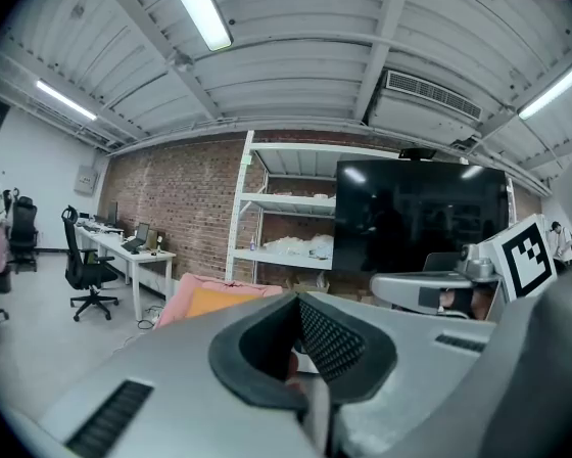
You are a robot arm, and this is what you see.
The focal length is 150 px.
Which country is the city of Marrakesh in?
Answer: Morocco
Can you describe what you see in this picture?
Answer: A gripper is in the foreground of an office-like room with a brick wall, white shelves, a big dark screen, desks and office chairs under a white ceiling with bright lights.
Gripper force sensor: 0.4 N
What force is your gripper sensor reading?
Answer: 0.4 N
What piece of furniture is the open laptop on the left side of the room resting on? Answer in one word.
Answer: Desk
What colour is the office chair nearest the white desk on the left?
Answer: Black
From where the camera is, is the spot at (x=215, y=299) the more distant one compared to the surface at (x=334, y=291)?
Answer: nope
